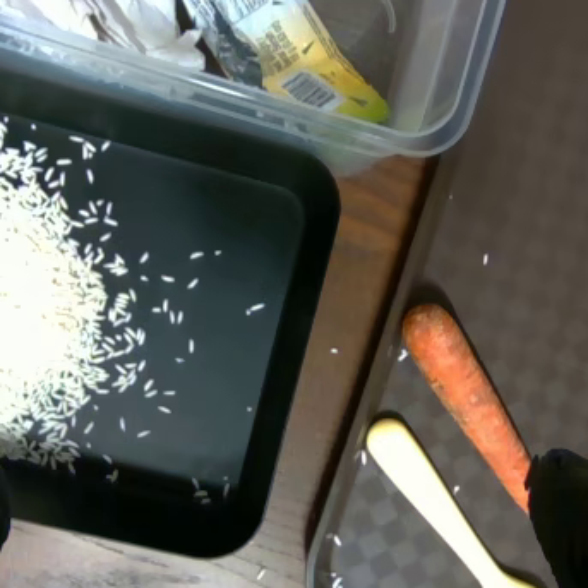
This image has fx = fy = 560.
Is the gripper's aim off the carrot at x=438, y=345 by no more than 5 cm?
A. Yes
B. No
B
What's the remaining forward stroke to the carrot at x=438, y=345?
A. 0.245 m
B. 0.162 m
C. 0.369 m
B
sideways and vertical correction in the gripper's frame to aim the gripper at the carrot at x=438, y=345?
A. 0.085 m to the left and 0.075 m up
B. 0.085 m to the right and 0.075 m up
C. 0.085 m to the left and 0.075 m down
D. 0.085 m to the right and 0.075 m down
D
